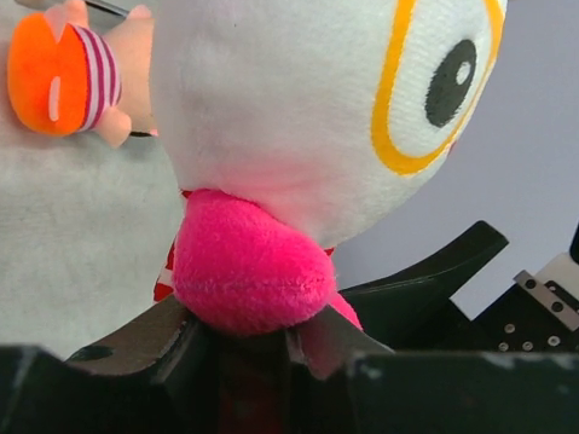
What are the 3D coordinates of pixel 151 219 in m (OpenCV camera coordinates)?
(-0.138, 0.002, 0.471)

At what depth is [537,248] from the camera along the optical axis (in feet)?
2.333

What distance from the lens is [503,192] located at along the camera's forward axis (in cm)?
72.9

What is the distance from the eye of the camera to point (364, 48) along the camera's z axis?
80 mm

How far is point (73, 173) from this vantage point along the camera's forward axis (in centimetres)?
40.1

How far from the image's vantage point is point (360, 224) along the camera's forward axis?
0.337ft

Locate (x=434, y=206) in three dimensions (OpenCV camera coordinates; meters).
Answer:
(0.235, -0.018, 0.781)

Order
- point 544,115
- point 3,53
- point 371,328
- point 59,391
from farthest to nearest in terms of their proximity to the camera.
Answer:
point 544,115 > point 3,53 > point 371,328 > point 59,391

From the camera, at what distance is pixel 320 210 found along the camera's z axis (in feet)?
0.313

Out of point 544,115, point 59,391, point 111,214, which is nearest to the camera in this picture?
point 59,391

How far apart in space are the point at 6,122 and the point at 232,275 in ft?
1.158

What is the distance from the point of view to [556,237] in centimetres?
69.7

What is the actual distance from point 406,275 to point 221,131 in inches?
8.39

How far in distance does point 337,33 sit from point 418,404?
0.063 m

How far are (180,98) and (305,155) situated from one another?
0.081 feet

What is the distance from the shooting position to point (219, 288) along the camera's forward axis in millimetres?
83

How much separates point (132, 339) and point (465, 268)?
0.800ft

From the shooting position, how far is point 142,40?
0.380 meters

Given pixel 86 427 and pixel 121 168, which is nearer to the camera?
pixel 86 427

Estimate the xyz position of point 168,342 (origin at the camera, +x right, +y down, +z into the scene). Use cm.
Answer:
(-2.0, 2.1, 7.8)

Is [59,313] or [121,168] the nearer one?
[59,313]

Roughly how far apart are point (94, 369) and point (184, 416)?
0.014 meters

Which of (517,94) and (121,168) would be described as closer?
(121,168)
